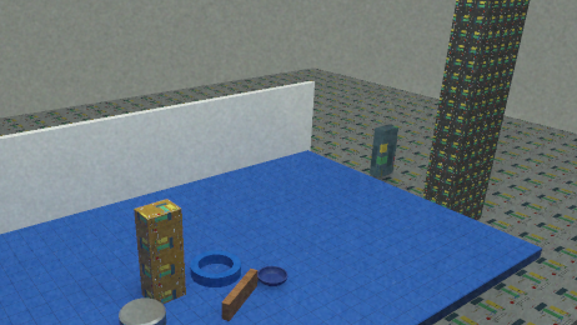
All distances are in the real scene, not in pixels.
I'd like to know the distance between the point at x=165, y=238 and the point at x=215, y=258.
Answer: about 8 in
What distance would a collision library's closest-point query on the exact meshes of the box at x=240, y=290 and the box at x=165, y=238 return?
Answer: about 4 in
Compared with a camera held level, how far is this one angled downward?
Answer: about 21 deg
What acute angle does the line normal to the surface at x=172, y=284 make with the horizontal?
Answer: about 0 deg
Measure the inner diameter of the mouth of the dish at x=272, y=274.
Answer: about 2 in
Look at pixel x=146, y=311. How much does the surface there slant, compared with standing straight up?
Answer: about 90 deg
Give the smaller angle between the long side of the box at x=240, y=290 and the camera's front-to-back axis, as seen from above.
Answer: about 20 deg
